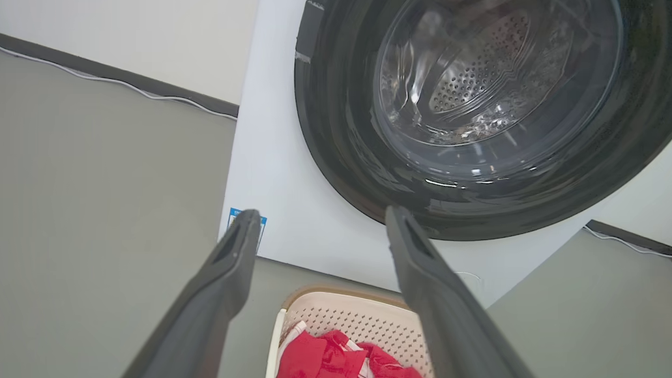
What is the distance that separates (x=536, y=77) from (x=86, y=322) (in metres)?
0.77

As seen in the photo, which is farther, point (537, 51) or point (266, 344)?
point (266, 344)

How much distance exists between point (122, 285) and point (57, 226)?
17.9cm

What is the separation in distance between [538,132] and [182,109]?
3.065ft

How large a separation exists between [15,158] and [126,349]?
0.50 m

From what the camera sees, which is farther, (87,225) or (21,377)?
(87,225)

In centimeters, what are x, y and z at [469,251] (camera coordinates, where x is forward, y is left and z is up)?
(65.0, -26.9, -12.5)

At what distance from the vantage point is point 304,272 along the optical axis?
700 mm

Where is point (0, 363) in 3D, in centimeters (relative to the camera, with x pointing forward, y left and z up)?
(40.2, 45.4, -23.6)

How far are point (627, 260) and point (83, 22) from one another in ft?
6.78

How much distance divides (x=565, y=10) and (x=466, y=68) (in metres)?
0.13

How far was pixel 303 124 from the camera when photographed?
18.25 inches

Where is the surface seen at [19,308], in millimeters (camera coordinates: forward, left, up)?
(457, 478, -180)

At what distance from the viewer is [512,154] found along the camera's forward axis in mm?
528

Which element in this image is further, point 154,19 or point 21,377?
point 154,19

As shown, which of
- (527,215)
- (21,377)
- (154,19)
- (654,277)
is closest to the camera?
(21,377)

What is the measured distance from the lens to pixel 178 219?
2.230 ft

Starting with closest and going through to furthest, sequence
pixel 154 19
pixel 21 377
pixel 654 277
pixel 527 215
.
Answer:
pixel 21 377
pixel 527 215
pixel 154 19
pixel 654 277

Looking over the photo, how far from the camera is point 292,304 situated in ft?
1.61

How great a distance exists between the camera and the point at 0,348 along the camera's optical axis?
412 millimetres

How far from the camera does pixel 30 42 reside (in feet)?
3.01

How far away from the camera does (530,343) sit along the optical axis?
2.530 feet

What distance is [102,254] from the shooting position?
56.6 centimetres
